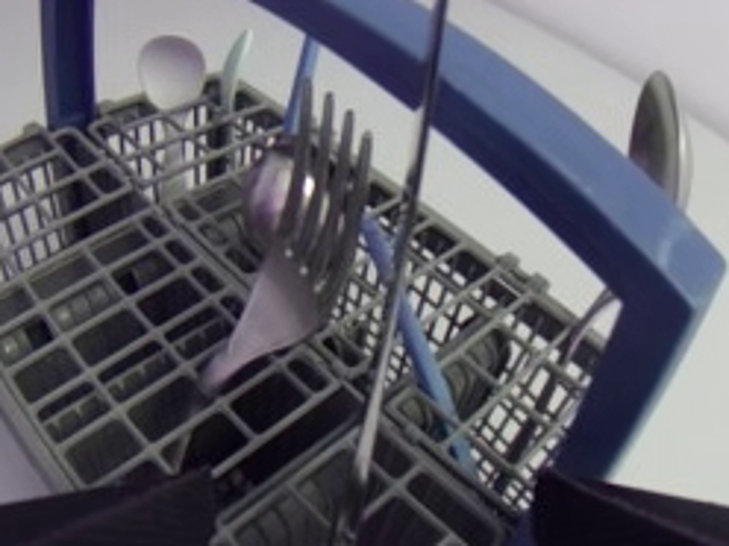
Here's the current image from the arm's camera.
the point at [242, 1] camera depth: 0.63m
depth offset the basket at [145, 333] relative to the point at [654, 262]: 0.09m
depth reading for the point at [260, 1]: 0.12m
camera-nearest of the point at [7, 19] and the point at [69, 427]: The point at [69, 427]
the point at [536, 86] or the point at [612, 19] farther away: The point at [612, 19]
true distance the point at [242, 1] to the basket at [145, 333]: 0.54m
